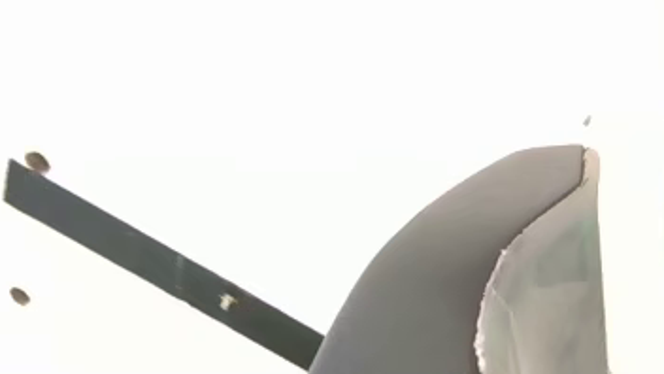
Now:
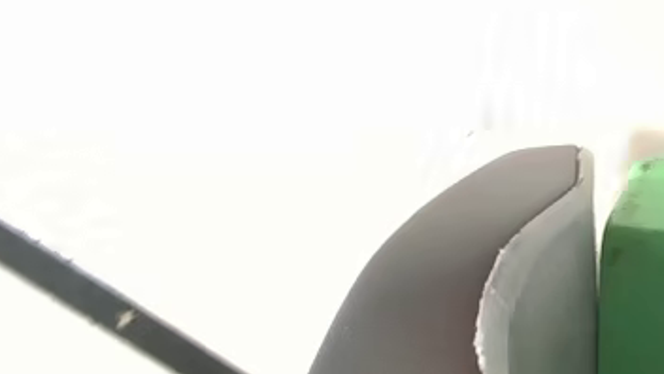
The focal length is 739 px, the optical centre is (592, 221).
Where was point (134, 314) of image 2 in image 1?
[237, 296]
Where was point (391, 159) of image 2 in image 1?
[499, 155]
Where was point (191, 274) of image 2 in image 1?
[296, 260]
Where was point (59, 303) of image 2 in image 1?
[161, 287]
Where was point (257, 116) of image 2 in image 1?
[371, 116]
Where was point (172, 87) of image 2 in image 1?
[288, 90]
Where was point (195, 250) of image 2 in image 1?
[301, 238]
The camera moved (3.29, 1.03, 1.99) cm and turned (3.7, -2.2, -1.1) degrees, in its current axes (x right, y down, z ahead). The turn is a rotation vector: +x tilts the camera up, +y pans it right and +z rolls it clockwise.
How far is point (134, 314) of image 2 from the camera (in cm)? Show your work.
Same point in image 1: (237, 296)
Lens distortion: small
Without the rotation = (237, 296) rotated by (-3.7, 2.2, 1.1) degrees = (267, 336)
Shift in x = 267 − 134 = 133 px
Pixels from centre = 267 − 592 = -325 px
Depth = (focal length × move right − pixels from centre × move ahead) ÷ shift = (739 × 3.29 − (-325) × 1.99) ÷ 133 = (2431.31 − (-646.75)) ÷ 133 = 3078.06 ÷ 133 = 23.1 cm
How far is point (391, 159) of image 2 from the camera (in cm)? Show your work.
Same point in image 1: (499, 155)
Lens distortion: small
Without the rotation = (499, 155) rotated by (-3.7, 2.2, 1.1) degrees = (529, 202)
Shift in x = 529 − 391 = 138 px
Pixels from centre = 529 − 592 = -63 px
Depth = (focal length × move right − pixels from centre × move ahead) ÷ shift = (739 × 3.29 − (-63) × 1.99) ÷ 138 = (2431.31 − (-125.37)) ÷ 138 = 2556.68 ÷ 138 = 18.5 cm
